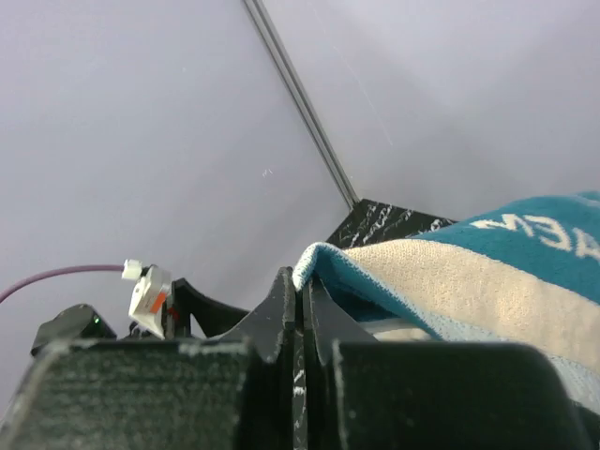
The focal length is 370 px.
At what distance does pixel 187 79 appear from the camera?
76.3 centimetres

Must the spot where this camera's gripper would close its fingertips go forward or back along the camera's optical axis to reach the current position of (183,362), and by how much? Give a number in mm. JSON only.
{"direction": "back", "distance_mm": 116}

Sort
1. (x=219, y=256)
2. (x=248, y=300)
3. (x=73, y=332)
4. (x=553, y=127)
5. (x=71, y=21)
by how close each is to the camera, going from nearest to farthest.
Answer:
(x=73, y=332) → (x=553, y=127) → (x=71, y=21) → (x=219, y=256) → (x=248, y=300)

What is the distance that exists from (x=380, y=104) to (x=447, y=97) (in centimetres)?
16.1

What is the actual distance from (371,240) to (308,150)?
30.0 centimetres

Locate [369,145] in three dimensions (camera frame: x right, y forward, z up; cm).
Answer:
(16.5, 91.6, 20.8)

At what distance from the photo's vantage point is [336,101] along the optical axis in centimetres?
86.9

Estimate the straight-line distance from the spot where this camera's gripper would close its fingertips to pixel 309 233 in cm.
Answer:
94.6

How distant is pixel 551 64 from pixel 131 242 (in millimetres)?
804

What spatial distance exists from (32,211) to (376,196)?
829 millimetres

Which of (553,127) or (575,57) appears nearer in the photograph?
(575,57)

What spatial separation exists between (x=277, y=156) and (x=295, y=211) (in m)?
0.17

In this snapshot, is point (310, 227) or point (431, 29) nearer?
point (431, 29)

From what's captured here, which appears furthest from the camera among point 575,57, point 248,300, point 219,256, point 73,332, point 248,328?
point 248,300

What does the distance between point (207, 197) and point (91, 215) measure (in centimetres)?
24.5

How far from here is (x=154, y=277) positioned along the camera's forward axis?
1.332 feet

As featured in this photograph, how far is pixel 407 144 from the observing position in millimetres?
823

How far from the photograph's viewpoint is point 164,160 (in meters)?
0.78

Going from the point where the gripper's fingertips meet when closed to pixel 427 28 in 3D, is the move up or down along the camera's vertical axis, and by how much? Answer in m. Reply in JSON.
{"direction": "up", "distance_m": 0.340}

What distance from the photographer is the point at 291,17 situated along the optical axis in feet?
2.50

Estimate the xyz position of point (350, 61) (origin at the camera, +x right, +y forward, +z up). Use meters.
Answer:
(0.095, 0.744, 0.341)

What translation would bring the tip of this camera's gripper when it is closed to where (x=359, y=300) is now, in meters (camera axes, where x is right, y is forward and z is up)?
(0.024, -0.001, -0.009)

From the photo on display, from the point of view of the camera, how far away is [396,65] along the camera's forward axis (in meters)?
0.68

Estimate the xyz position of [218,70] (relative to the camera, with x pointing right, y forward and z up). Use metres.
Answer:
(-0.186, 0.801, 0.347)

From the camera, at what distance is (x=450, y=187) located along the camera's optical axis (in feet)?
2.75

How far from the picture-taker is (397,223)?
983 millimetres

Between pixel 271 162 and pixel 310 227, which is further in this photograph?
pixel 310 227
